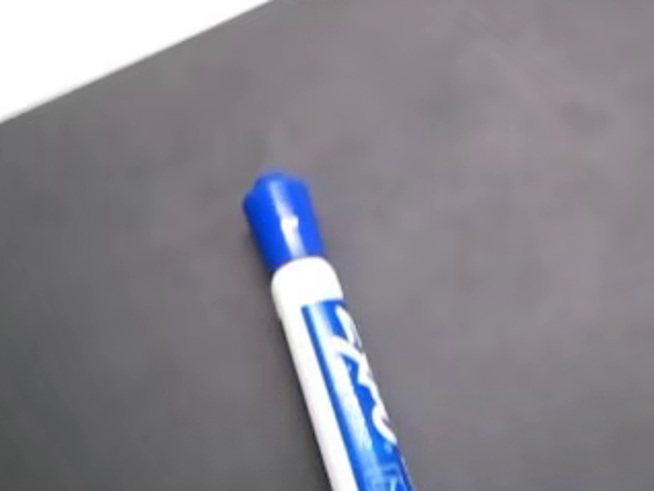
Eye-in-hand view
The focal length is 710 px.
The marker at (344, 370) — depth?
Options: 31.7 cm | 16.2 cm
16.2 cm
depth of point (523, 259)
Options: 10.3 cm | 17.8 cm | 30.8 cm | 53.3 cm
17.8 cm
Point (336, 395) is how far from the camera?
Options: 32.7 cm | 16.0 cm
16.0 cm
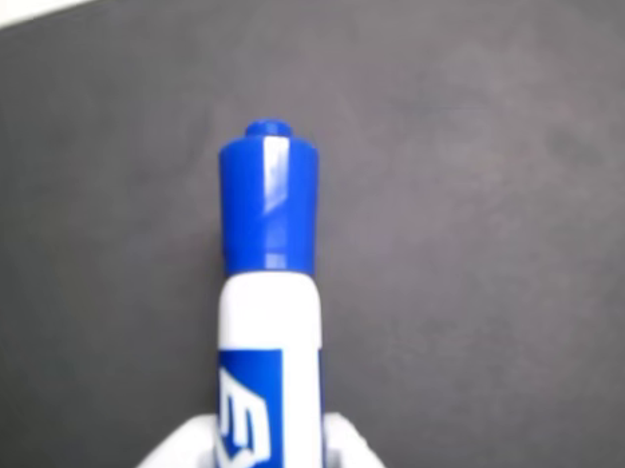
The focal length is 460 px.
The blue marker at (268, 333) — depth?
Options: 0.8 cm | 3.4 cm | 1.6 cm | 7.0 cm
7.0 cm
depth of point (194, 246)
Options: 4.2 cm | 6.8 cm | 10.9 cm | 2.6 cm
10.9 cm
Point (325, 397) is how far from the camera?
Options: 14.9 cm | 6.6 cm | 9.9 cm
9.9 cm
